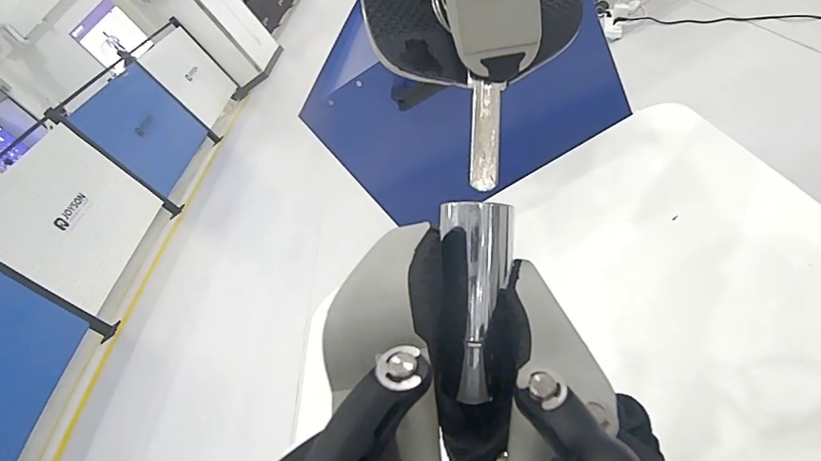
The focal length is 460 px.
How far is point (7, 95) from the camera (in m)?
3.852
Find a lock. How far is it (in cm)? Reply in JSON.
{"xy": [478, 277], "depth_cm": 10.8}
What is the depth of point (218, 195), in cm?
370.5
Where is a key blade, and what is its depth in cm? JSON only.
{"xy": [485, 137], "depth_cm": 13.0}
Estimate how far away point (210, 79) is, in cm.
547.0
